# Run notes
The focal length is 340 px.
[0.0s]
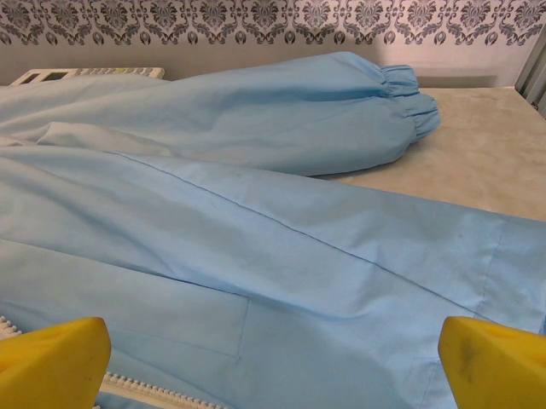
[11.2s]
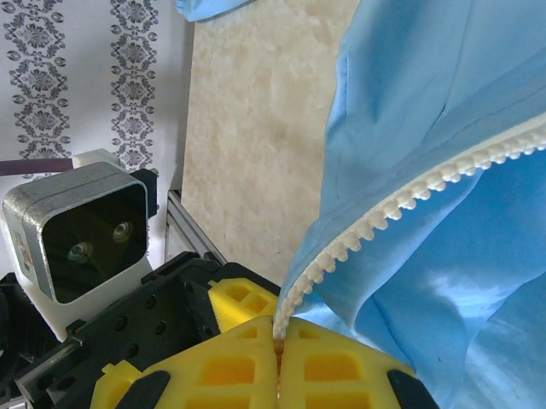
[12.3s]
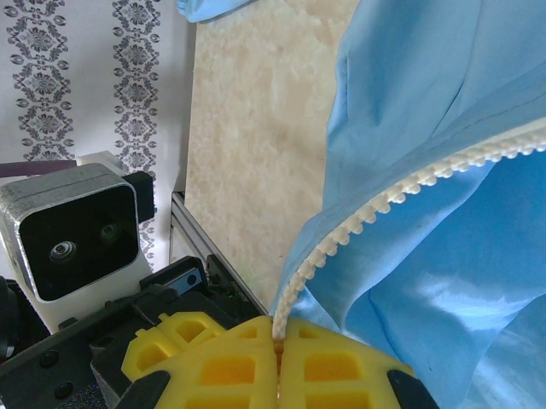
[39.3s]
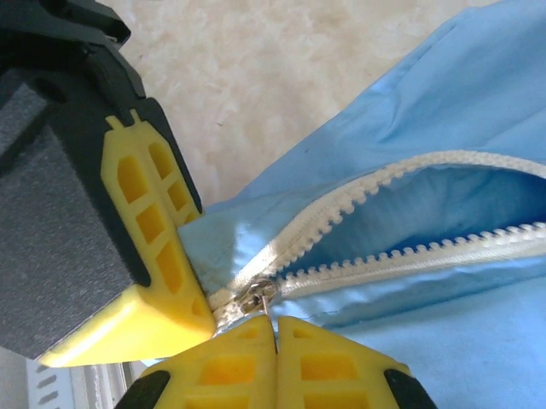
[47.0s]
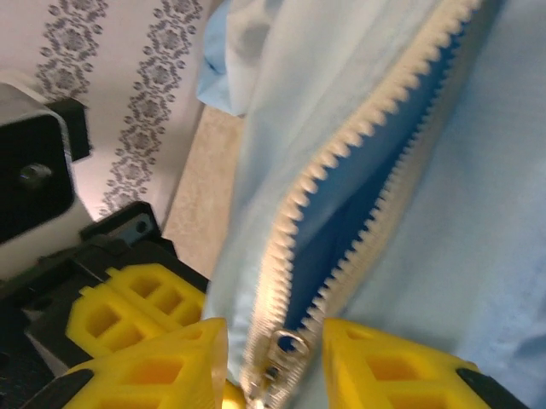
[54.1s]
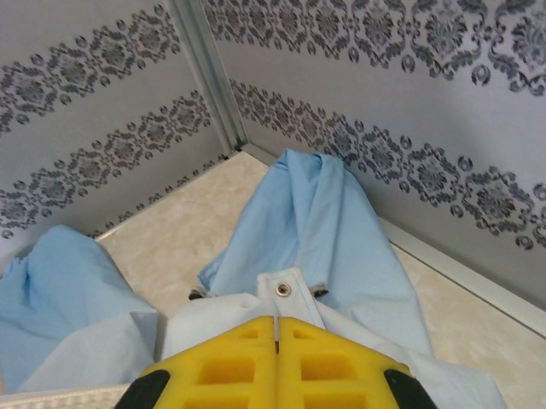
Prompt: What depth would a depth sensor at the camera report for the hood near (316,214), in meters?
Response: 0.346

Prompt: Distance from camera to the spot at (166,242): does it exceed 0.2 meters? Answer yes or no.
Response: yes

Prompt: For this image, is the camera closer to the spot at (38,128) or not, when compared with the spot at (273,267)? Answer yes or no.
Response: no

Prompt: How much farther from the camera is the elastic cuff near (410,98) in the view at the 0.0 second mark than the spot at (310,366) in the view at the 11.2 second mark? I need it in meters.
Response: 0.224

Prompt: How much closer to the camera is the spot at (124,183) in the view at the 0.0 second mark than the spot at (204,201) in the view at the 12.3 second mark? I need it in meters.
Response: 0.317

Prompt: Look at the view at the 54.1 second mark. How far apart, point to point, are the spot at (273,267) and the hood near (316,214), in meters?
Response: 0.071

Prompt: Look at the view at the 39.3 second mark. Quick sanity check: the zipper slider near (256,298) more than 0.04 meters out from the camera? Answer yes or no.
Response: yes

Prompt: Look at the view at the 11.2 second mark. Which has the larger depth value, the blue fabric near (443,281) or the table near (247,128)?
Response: table

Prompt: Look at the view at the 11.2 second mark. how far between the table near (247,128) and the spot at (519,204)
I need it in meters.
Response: 0.290

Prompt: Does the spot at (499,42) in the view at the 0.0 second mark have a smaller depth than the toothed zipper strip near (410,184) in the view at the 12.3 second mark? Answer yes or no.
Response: no

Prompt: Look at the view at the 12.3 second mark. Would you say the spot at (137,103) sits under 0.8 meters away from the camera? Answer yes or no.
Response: yes

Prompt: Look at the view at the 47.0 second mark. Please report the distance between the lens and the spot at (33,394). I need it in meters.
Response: 0.126

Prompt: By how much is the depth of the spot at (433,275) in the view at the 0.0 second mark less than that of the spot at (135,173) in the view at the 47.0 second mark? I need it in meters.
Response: 0.457

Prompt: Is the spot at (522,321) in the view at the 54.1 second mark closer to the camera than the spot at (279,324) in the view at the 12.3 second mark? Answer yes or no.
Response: no

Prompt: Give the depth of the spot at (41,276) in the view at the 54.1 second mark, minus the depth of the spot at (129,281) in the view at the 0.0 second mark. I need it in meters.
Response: 0.240

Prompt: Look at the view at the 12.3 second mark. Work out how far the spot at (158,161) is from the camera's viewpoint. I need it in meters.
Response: 0.633

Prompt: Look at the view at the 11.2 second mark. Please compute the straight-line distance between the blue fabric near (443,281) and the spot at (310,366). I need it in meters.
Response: 0.143

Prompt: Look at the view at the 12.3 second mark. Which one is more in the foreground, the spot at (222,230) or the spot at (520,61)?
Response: spot at (520,61)

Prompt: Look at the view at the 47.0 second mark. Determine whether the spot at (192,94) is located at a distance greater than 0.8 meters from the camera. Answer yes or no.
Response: no

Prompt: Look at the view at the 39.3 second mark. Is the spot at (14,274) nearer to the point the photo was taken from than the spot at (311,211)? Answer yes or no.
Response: yes

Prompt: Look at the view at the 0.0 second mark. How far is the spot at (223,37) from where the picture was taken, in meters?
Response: 0.406

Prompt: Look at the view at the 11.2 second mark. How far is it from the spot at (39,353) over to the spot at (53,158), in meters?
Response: 0.463

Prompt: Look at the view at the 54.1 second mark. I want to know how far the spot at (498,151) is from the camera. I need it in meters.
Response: 0.251

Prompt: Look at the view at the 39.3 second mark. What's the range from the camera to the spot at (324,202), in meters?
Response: 0.103

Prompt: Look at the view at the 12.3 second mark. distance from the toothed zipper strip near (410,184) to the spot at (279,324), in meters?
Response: 0.044

